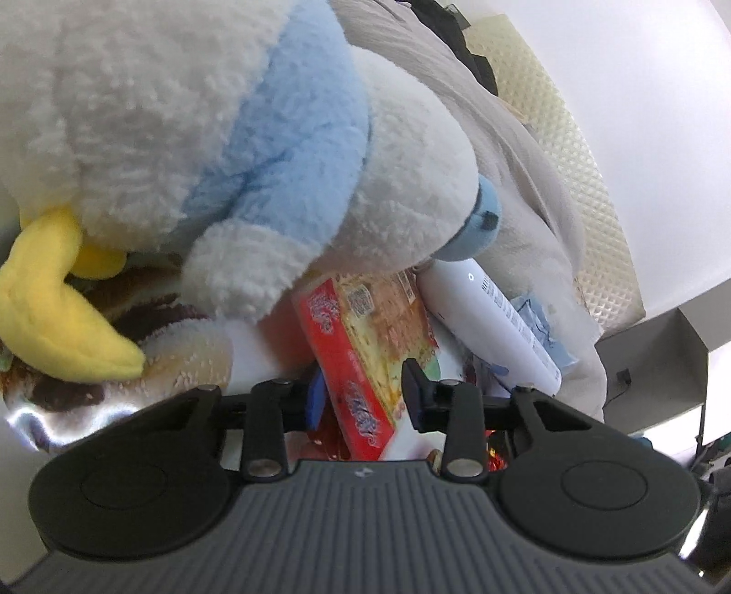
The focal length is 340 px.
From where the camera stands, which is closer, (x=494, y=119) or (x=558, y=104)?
(x=494, y=119)

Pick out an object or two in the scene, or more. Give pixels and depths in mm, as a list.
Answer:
- red snack packet [361,361]: 187 mm
- plush toy [219,151]: 55 mm

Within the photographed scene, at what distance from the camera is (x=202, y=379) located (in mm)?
115

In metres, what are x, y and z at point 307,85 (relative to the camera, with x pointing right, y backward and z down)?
(-0.012, -0.062, -0.042)

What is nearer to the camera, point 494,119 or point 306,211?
point 306,211

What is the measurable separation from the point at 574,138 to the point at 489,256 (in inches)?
55.44

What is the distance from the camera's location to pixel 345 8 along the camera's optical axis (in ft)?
1.253

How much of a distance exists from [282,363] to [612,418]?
2083 mm

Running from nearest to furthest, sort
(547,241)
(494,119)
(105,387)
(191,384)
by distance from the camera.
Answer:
1. (105,387)
2. (191,384)
3. (494,119)
4. (547,241)

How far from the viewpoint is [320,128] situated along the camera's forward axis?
0.073 metres

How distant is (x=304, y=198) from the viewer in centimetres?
7.5

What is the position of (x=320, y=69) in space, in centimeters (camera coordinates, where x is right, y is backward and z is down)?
(-1.0, -6.4, -4.8)

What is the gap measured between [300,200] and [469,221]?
126 millimetres

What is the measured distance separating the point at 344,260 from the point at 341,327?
0.184ft

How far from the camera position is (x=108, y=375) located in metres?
0.061

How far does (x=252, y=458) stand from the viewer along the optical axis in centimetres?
6.1

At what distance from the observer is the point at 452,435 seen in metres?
0.072

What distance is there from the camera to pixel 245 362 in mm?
134
